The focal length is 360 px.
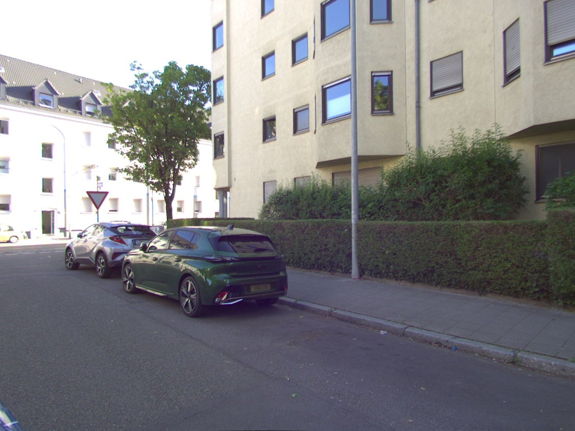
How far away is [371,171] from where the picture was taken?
1188cm

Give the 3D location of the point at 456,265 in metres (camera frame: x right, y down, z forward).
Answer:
(3.13, 0.91, 6.88)

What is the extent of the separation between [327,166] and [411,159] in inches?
122

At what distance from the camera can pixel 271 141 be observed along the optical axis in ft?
50.3

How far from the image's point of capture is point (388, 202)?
9.02 meters

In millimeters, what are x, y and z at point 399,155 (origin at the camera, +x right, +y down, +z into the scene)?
(3328, -1749, 10962)

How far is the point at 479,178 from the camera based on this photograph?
766 cm

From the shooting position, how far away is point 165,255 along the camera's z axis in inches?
248

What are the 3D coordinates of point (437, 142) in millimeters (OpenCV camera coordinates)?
(4171, -1991, 10303)

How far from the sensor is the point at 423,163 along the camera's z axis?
28.4ft

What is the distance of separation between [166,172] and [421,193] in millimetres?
15809

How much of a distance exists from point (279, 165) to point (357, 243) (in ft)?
24.1

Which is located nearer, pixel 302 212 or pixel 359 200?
pixel 359 200

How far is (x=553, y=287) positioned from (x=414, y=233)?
235cm

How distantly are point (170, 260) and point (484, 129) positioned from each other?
327 inches

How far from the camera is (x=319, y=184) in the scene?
11141 millimetres

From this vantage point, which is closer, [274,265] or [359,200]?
[274,265]

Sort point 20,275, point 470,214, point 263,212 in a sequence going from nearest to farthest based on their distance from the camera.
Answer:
point 470,214 < point 20,275 < point 263,212

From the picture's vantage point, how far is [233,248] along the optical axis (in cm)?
551

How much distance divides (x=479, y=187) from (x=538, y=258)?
2.16 m

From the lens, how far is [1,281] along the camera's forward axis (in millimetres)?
8988

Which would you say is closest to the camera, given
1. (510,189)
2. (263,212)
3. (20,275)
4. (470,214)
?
(470,214)

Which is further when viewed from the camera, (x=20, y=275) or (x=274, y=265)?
(x=20, y=275)
